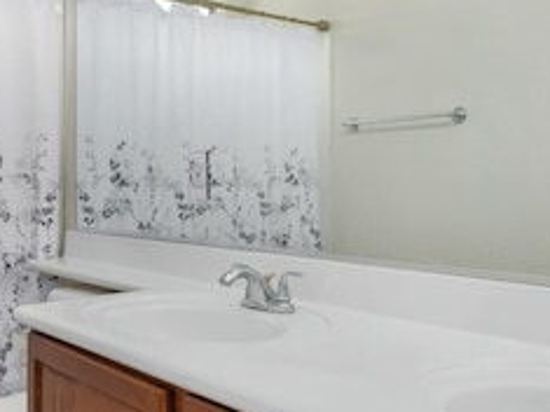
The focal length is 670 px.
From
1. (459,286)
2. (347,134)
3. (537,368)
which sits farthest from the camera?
(347,134)

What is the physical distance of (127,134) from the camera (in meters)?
2.20

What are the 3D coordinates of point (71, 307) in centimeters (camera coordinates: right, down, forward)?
(-45, 22, 145)

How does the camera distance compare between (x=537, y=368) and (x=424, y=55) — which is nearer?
(x=537, y=368)

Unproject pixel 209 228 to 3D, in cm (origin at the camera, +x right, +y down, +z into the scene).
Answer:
(-20, 6, 191)

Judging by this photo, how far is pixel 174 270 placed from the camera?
6.18 feet

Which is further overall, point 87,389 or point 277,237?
point 277,237

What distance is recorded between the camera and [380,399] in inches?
34.0

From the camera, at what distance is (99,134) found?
2277 millimetres

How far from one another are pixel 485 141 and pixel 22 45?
1.66m

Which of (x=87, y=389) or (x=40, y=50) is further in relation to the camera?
(x=40, y=50)

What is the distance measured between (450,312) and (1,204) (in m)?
1.60

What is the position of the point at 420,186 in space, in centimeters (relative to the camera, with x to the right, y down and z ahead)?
(29, -4, 141)

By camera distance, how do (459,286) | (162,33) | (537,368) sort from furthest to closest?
(162,33) > (459,286) > (537,368)

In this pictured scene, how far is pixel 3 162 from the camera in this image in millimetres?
2226

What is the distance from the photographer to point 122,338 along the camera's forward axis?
3.92 ft

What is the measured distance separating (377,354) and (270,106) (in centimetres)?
86

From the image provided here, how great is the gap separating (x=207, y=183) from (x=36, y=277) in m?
0.82

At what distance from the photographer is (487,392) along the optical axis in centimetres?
93

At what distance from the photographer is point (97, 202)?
2287 mm

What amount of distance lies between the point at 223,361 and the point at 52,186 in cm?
151

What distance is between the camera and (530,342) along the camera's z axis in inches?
44.8

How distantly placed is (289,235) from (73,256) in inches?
39.6
